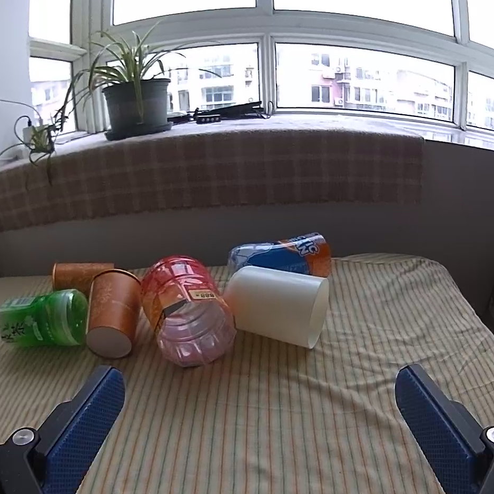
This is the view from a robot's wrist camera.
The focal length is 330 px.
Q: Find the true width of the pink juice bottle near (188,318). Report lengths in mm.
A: 73 millimetres
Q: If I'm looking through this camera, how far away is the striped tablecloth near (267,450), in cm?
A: 23.1 centimetres
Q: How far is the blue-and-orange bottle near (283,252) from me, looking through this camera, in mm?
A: 399 millimetres
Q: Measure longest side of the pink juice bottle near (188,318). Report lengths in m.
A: 0.119 metres
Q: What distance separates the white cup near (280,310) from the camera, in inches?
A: 12.1 inches
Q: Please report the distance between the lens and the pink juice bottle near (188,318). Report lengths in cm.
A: 28.2 centimetres
